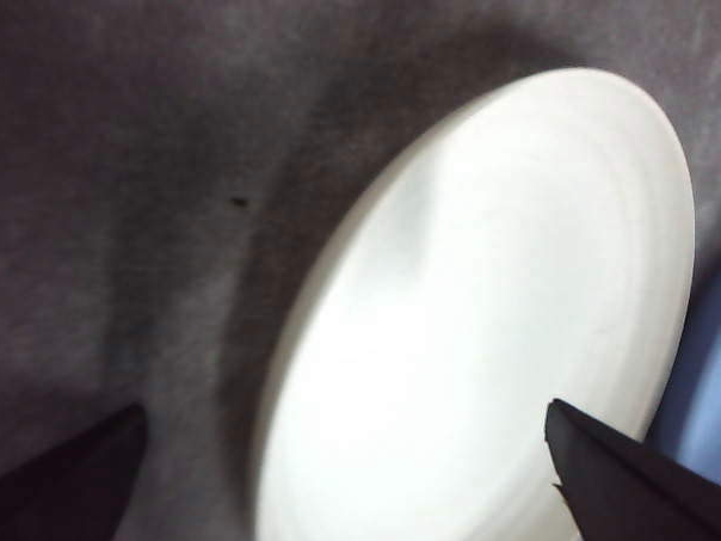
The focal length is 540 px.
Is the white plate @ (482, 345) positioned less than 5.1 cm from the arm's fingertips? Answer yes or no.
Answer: no
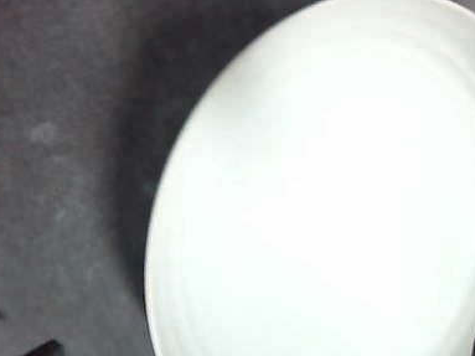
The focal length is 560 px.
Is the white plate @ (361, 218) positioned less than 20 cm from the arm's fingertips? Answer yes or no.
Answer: yes
